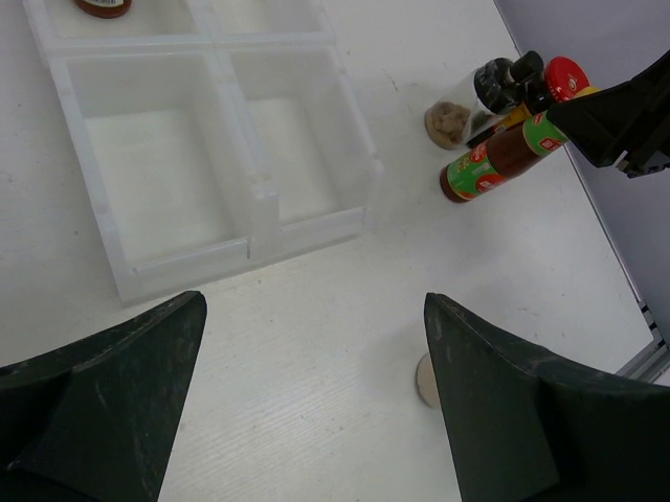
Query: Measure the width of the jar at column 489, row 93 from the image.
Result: Something like 5.9 cm.
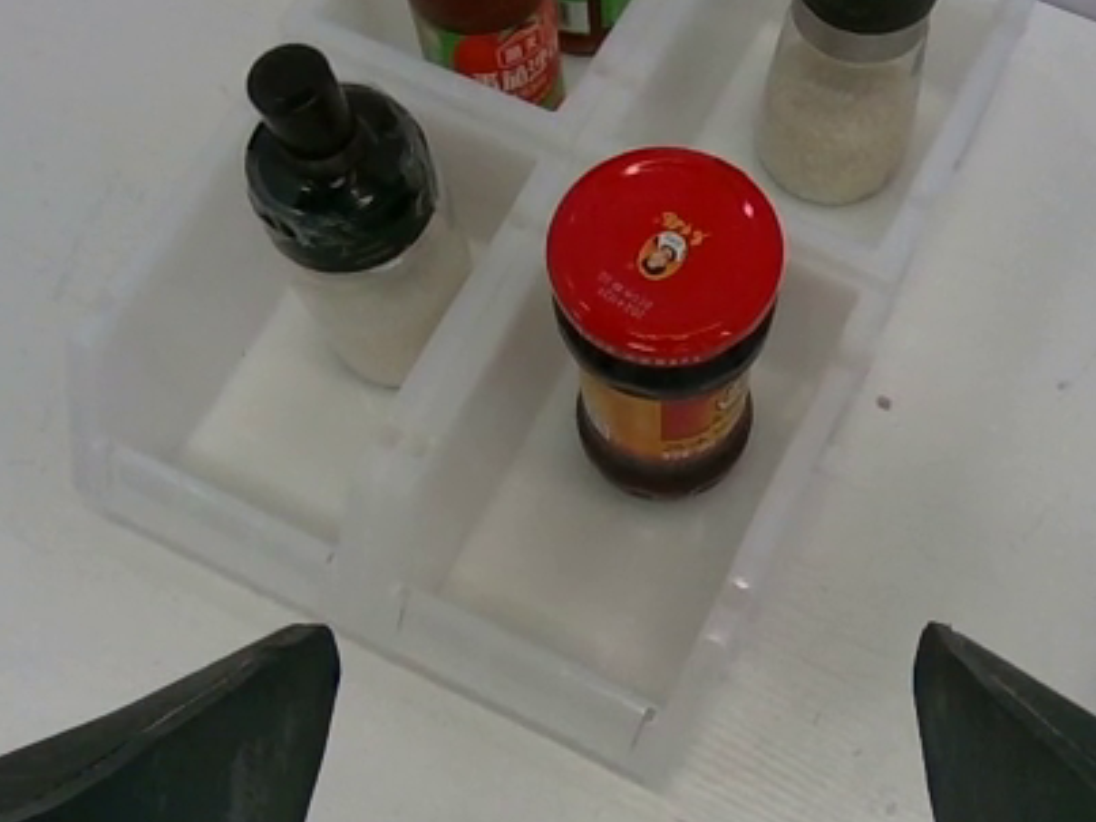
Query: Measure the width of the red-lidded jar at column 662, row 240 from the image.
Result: Something like 6.0 cm.
